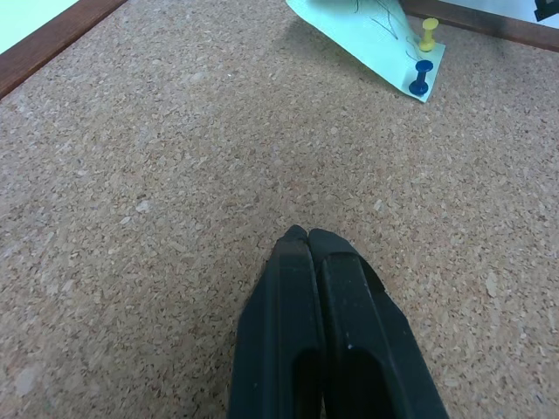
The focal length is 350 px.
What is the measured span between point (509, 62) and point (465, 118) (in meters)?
0.05

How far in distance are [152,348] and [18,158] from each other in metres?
0.09

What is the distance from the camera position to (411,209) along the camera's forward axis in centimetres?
11.5

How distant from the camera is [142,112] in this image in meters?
0.13

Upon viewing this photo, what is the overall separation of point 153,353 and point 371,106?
0.12m

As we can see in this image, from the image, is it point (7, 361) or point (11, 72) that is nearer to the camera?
point (7, 361)

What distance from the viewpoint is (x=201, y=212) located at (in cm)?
11.0

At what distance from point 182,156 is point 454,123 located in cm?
10.8

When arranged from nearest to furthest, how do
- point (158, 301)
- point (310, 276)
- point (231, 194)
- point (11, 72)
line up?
point (310, 276), point (158, 301), point (231, 194), point (11, 72)

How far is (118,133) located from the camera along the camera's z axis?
0.13 m

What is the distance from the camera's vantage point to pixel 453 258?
10.6 cm

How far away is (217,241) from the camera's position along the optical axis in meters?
0.10

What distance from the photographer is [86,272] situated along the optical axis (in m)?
0.10

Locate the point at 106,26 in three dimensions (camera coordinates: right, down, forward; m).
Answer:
(-0.083, -0.089, 0.162)

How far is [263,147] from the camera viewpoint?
126 millimetres

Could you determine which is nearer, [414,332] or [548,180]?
[414,332]

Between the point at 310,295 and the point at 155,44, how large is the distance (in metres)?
0.14

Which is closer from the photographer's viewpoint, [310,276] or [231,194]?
[310,276]

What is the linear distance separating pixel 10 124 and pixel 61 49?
0.05 meters

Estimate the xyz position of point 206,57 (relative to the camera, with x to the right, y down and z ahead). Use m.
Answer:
(-0.033, -0.069, 0.153)

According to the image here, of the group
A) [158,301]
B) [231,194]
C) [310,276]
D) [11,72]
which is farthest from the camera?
[11,72]

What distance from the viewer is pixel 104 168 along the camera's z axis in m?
0.12

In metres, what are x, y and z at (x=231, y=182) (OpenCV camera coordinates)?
(-0.016, -0.010, 0.117)
